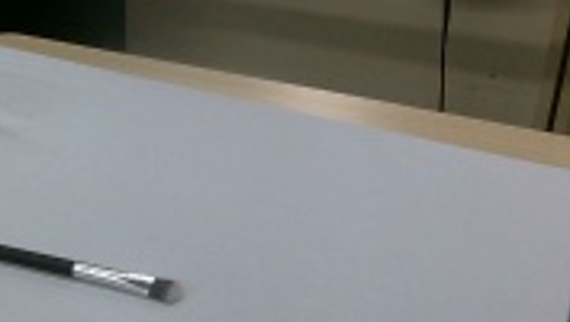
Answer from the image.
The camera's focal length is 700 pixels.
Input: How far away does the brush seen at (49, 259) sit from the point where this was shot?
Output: 32.2 centimetres.
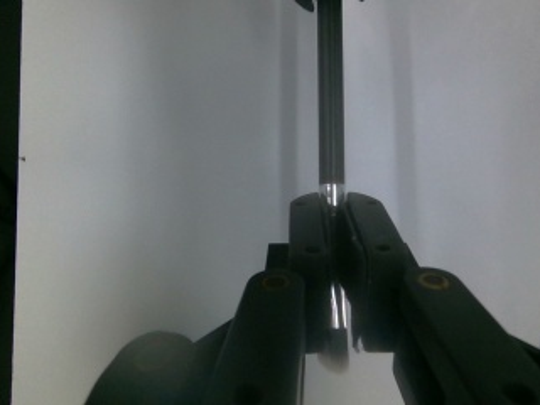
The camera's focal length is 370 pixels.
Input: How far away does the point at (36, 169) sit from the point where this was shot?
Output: 17.8 centimetres.
